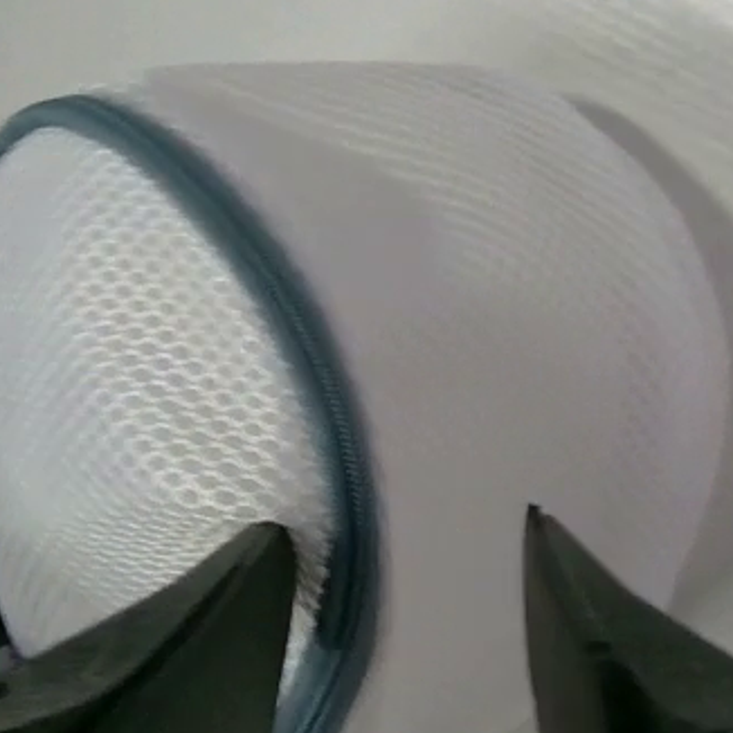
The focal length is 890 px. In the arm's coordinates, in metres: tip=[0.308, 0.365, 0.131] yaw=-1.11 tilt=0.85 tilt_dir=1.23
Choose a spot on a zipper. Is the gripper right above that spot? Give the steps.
Zipper: at (313, 711)
Spot straight below the gripper: (407, 530)
Gap right in the picture ≈ -0.011 m
Gap up in the picture ≈ -0.033 m
Picture right, in the arm's axes = (cos(yaw), sin(yaw)) = (cos(-1.11), sin(-1.11)) = (0.445, -0.896)
Picture up, in the arm's axes = (-sin(yaw), cos(yaw)) = (0.896, 0.445)
Move = gap right × picture right + gap up × picture up = -0.011 × (0.445, -0.896) + (-0.033) × (0.896, 0.445) = (-0.034, -0.005) m
New position = tip + move = (0.308, 0.365) + (-0.034, -0.005) = (0.274, 0.360) m
Distance to move = √((-0.034)² + (-0.005)²) = 0.034 m
Lined up (within 0.02 m)? 0.034 ≥ 0.02, so no
